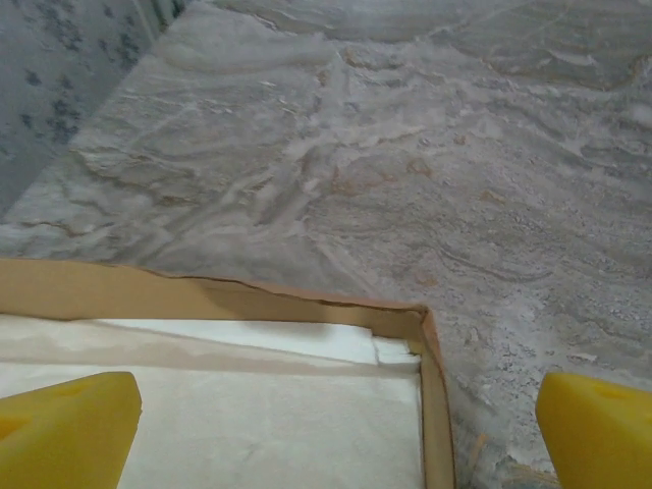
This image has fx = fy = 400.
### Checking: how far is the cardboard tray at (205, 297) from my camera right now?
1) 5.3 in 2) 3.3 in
1) 5.3 in

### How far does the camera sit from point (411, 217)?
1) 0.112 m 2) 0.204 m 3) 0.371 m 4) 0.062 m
2) 0.204 m

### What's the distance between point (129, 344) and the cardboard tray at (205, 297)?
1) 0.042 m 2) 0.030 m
1) 0.042 m

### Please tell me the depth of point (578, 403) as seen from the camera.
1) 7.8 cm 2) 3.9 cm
1) 7.8 cm

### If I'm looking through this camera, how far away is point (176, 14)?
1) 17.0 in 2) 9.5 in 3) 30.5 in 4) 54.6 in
1) 17.0 in

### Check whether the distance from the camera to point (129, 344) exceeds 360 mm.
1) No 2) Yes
1) No

